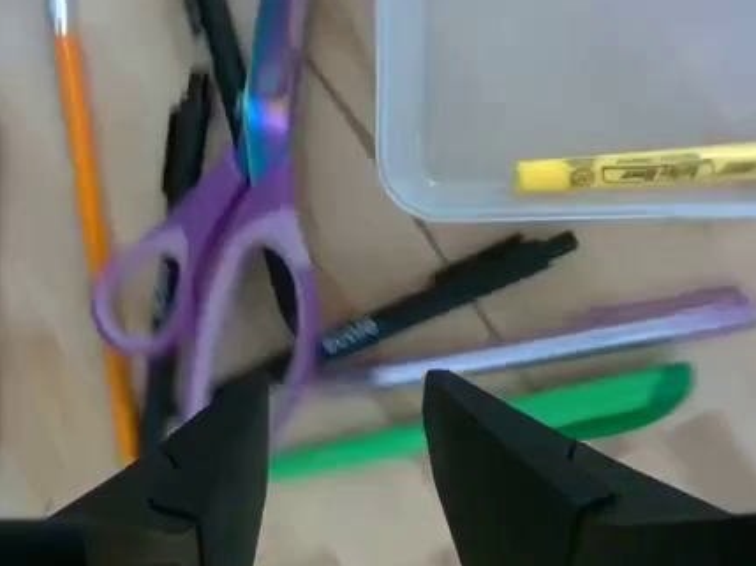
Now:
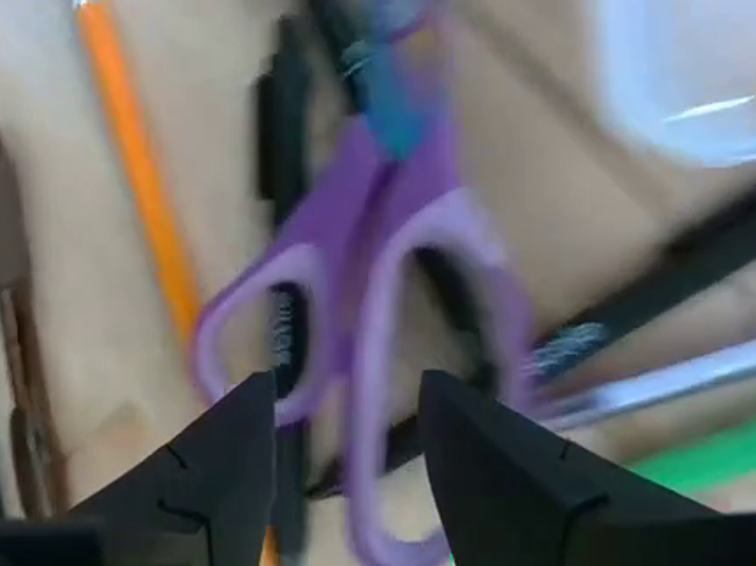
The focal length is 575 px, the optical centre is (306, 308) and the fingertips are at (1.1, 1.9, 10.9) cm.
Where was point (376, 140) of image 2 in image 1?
[237, 168]
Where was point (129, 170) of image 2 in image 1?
[74, 157]
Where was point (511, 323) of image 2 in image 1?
[312, 310]
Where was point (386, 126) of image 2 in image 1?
[246, 160]
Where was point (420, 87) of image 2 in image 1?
[275, 135]
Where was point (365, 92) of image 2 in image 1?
[239, 134]
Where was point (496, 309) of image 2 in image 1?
[302, 298]
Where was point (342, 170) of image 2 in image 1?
[214, 182]
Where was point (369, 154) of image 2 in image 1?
[234, 174]
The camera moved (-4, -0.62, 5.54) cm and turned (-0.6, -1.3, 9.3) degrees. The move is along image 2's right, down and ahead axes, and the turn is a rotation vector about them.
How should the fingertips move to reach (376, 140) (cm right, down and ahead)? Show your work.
In image 1: (237, 168)
Lens distortion: small
With the camera's turn undone = (237, 168) rotated by (0.6, 1.3, -9.3) degrees = (228, 174)
Shift in x = 228 - 376 = -148 px
Pixels from centre = 228 - 306 = -78 px
Depth = (focal length * move right - pixels from centre * move ahead) / shift = (575 * (-4) - (-78) * 5.54) / (-148) = (-2300 - (-432.12)) / (-148) = -1867.88 / (-148) = 12.6 cm
Right of the camera = (x - centre x) * depth / focal length = (376 - 306) * 12.6 / 575 = 1.5 cm
Down from the camera = (y - centre y) * depth / focal length = (140 - 308) * 12.6 / 575 = -3.7 cm
Offset = (right, down, depth) - fingertips = (1.5, -3.7, 12.6) - (1.1, 1.9, 10.9) = (0.4, -5.6, 1.7) cm
Between the fingers? no
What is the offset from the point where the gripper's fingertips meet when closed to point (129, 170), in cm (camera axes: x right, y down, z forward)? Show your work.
In image 1: (74, 157)
Lens distortion: small
With the camera's turn undone = (74, 157) rotated by (0.6, 1.3, -9.3) degrees = (67, 190)
Shift in x = 67 - 129 = -62 px
Pixels from centre = 67 - 306 = -239 px
Depth = (focal length * move right - pixels from centre * move ahead) / shift = (575 * (-4) - (-239) * 5.54) / (-62) = (-2300 - (-1324.06)) / (-62) = -975.94 / (-62) = 15.7 cm
Right of the camera = (x - centre x) * depth / focal length = (129 - 306) * 15.7 / 575 = -4.8 cm
Down from the camera = (y - centre y) * depth / focal length = (170 - 308) * 15.7 / 575 = -3.8 cm
Offset = (right, down, depth) - fingertips = (-4.8, -3.8, 15.7) - (1.1, 1.9, 10.9) = (-5.9, -5.7, 4.8) cm
Between the fingers? no
